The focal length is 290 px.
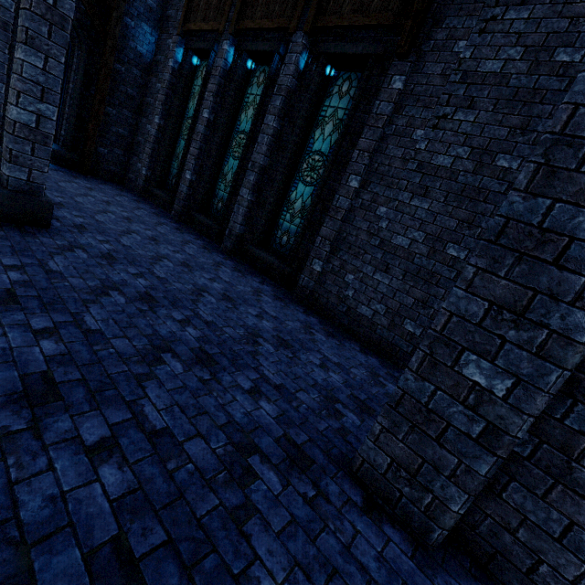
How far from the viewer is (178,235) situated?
27.5ft

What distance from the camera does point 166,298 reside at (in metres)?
4.46

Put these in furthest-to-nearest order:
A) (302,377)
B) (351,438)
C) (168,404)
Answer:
1. (302,377)
2. (351,438)
3. (168,404)

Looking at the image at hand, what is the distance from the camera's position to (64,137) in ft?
34.5

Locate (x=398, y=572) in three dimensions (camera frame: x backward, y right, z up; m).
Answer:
(-2.03, 0.73, -1.94)

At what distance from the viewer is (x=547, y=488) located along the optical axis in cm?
209

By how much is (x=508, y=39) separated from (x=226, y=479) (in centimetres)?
720

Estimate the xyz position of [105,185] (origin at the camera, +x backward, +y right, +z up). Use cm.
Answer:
(-1105, -706, 406)

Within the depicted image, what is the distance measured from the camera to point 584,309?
1.78 m

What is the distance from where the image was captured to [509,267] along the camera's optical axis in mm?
2002

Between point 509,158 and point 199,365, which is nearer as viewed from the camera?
point 199,365

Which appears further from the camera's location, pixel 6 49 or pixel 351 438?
pixel 6 49

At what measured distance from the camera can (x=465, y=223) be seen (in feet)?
16.5

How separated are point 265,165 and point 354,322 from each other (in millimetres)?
4869

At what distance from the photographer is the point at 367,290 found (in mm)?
6031

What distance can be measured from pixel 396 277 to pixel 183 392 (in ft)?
14.4

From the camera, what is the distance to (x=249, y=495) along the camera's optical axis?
2115 millimetres

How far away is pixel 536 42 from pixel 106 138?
13230 mm

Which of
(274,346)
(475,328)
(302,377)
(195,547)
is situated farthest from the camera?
(274,346)

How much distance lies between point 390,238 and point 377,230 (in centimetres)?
33

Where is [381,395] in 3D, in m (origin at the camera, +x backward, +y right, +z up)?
(-4.32, 1.32, -1.52)

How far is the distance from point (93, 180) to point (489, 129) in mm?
12426

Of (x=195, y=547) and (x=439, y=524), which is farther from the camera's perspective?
(x=439, y=524)
